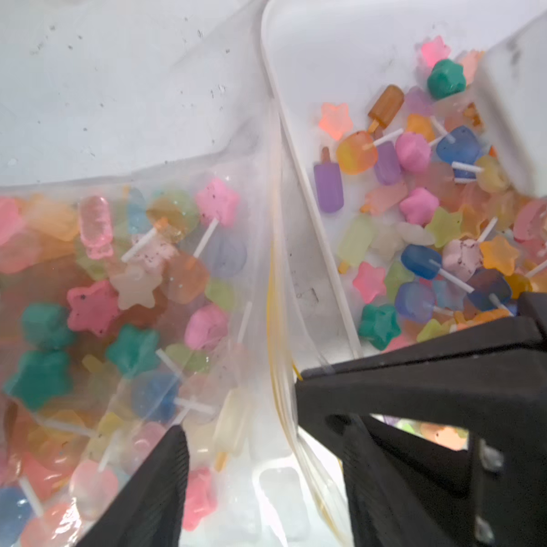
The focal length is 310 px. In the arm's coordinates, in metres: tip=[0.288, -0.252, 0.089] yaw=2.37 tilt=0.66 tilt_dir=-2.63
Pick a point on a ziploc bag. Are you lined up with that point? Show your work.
Ziploc bag: pixel (50, 312)
Where the gripper would land if it went straight down: (243, 393)
Gap right in the image: about -0.084 m
Gap up in the image: about 0.039 m
Image right, in the arm's axes = (cos(yaw), sin(yaw)) = (cos(2.37), sin(2.37)) = (-0.717, 0.697)
Image up, in the arm's axes = (-sin(yaw), cos(yaw)) = (-0.697, -0.717)
Move = gap right * image right + gap up * image up = -0.084 * (-0.717, 0.697) + 0.039 * (-0.697, -0.717) = (0.033, -0.087) m
Goal = tip + move = (0.288, -0.252) + (0.033, -0.087) = (0.321, -0.339) m
Distance to move = sqrt(0.033^2 + (-0.087)^2) = 0.093 m
Lined up (within 0.02 m)? 0.093 >= 0.02, so no
